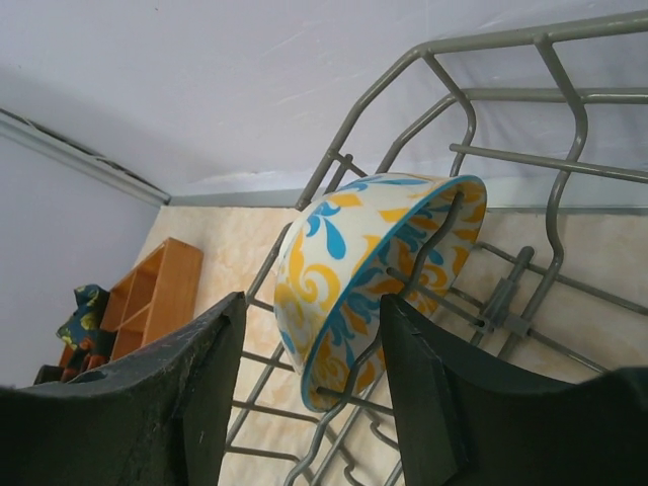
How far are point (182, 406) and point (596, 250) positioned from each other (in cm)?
18.6

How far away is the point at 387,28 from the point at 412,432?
0.175 meters

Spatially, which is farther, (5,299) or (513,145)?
(5,299)

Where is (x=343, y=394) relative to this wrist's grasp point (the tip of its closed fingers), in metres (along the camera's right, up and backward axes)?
(0.012, -0.044, -0.023)

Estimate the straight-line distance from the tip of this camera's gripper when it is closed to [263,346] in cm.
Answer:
20.2

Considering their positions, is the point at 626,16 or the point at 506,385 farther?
the point at 626,16

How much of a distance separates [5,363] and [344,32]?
77.9 cm

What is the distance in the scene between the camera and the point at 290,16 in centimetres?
20.7

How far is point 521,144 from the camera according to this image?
0.702 feet

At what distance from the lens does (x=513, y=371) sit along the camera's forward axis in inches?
3.06

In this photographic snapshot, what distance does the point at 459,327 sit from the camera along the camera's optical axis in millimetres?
211

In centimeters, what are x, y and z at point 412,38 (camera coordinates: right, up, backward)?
(4.2, 9.9, -18.8)

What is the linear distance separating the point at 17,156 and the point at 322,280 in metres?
0.746

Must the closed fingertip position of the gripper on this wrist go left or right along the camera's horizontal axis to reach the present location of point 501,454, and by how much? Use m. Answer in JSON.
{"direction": "right", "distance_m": 0.030}

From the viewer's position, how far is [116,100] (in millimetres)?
429

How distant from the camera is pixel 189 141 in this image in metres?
0.465

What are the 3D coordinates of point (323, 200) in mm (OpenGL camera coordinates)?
(0, 18, -159)

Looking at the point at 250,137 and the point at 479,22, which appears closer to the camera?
the point at 479,22

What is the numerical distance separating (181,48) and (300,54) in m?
0.100

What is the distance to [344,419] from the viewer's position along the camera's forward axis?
0.245 metres

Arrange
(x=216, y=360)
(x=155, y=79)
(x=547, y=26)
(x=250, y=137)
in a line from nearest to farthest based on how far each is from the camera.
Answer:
(x=216, y=360) < (x=547, y=26) < (x=155, y=79) < (x=250, y=137)

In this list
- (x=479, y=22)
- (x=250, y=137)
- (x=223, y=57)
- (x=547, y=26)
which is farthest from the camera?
(x=250, y=137)

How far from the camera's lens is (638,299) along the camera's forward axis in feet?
0.529

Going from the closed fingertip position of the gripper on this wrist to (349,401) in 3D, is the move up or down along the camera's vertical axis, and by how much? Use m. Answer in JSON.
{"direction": "down", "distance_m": 0.048}

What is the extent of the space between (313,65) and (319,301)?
0.168m

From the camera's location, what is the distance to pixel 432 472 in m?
0.085

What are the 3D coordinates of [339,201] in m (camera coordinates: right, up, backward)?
(0.006, 0.017, -0.149)
